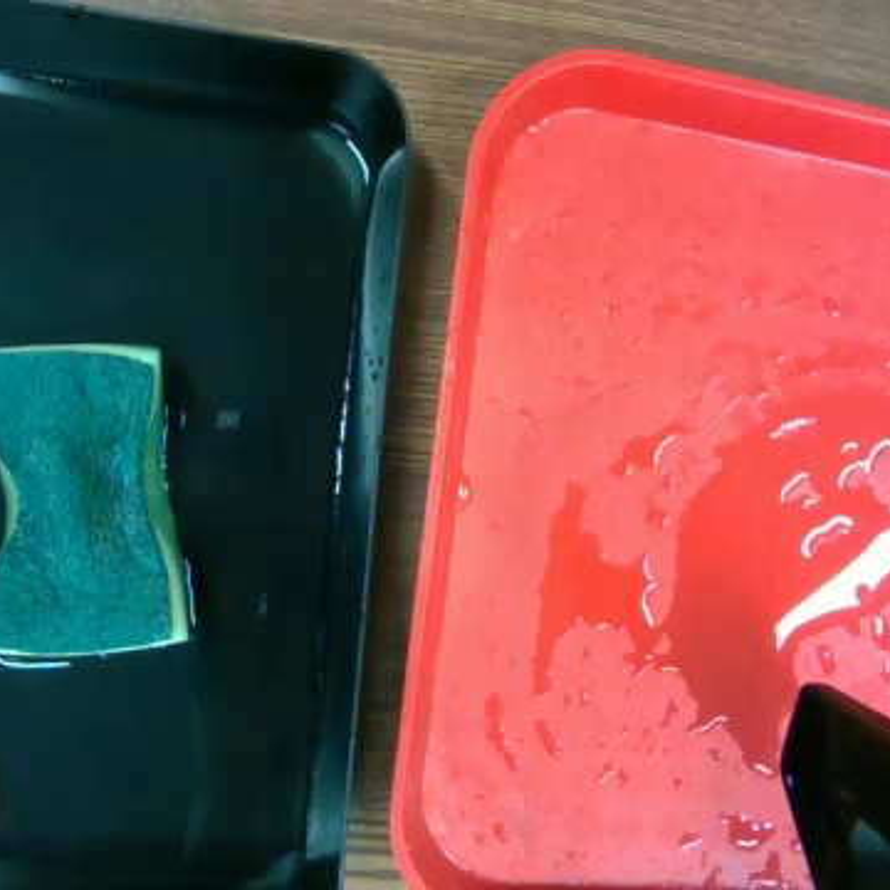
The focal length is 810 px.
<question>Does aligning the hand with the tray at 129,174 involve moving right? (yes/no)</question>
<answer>No</answer>
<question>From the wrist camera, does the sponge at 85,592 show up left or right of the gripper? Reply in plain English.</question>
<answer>Compared with the jaws, the sponge is off to the left.</answer>
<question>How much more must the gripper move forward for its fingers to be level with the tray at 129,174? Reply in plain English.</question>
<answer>Along the gripper's pointing direction, the tray at 129,174 lies ahead of the fingertips by 19.5 centimetres.</answer>
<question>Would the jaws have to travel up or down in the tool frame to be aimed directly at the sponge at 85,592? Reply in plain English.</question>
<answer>In the gripper's frame, pointing straight at the sponge at 85,592 requires the gripper to move down.</answer>
